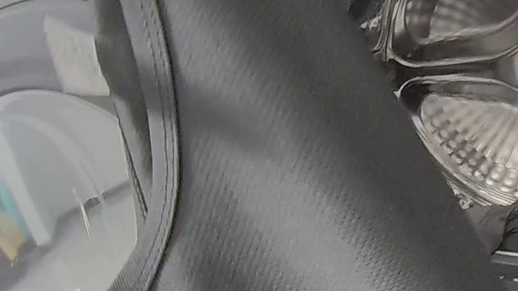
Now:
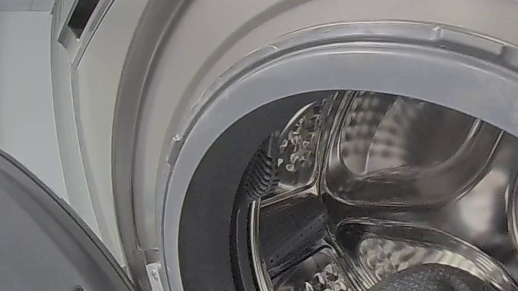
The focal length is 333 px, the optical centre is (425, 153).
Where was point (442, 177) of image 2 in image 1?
[501, 35]
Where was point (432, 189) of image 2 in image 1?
[492, 46]
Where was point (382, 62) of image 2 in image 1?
out of view
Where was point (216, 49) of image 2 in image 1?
out of view
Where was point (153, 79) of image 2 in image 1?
out of view
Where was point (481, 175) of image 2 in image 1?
out of view
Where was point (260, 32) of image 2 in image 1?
out of view
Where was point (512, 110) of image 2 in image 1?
out of view
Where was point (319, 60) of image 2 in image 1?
out of view
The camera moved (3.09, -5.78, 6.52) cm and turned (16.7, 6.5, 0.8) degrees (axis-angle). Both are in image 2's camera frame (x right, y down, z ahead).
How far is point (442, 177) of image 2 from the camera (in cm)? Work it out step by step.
In image 1: (501, 35)
Lens distortion: too large to triangulate
Estimated depth ~ 41.0 cm
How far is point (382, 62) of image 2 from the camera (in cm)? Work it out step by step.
In image 1: out of view, so can't triangulate
Estimated depth ~ 10.0 cm
